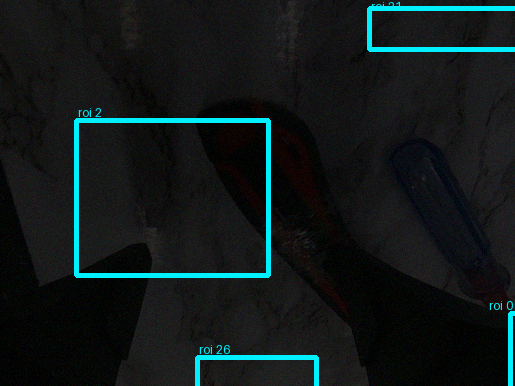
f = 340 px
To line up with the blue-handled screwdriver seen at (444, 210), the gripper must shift right.
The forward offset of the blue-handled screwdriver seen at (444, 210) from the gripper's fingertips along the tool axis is 0.4 inches.
